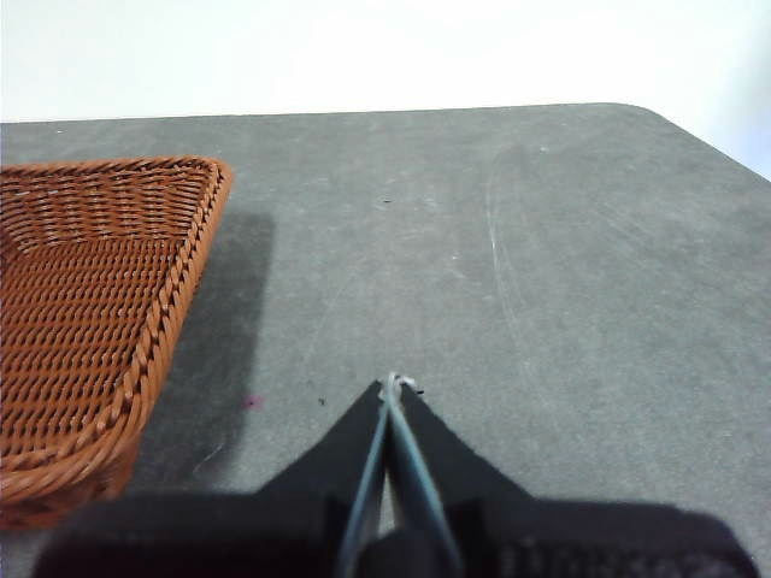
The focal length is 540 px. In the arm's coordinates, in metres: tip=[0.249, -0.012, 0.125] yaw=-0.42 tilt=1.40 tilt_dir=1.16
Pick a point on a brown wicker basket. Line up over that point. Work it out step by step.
Brown wicker basket: pixel (105, 240)
Spot straight below the gripper: below the image
Error right in the image ≈ -0.215 m
Error up in the image ≈ 0.264 m
Image right, in the arm's axes = (cos(yaw), sin(yaw)) = (cos(-0.42), sin(-0.42)) = (0.913, -0.408)
Image up, in the arm's axes = (-sin(yaw), cos(yaw)) = (0.408, 0.913)
Move = error right × image right + error up × image up = -0.215 × (0.913, -0.408) + 0.264 × (0.408, 0.913) = (-0.089, 0.329) m
Target = tip + move = (0.249, -0.012) + (-0.089, 0.329) = (0.160, 0.317) m
Length of the move = √((-0.089)² + 0.329²) = 0.341 m
Lined up before the move (within 0.02 m)? 0.341 ≥ 0.02, so no
